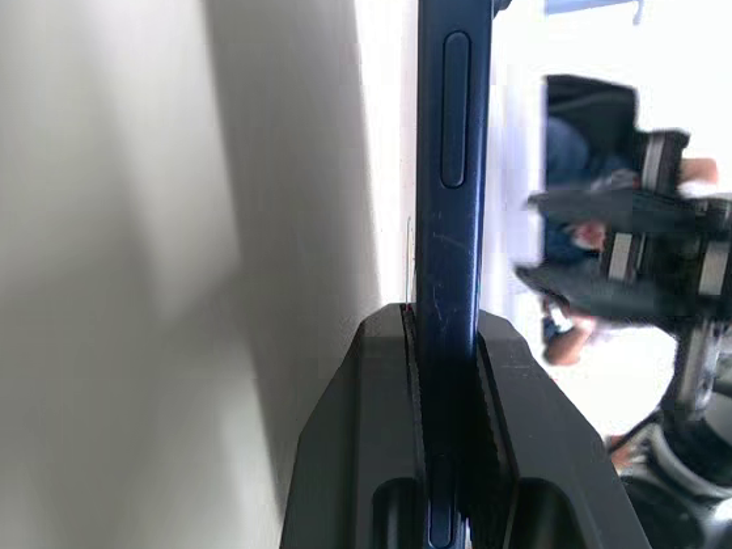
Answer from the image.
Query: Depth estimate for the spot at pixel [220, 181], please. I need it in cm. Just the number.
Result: 8.5
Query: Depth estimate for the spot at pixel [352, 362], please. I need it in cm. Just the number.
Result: 7.6
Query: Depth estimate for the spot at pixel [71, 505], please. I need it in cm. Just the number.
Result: 6.4
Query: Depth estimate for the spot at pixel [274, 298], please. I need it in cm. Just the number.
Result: 9.8
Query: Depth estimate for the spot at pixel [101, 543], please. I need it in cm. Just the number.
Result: 6.6
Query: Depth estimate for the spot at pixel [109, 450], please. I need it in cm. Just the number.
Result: 6.7
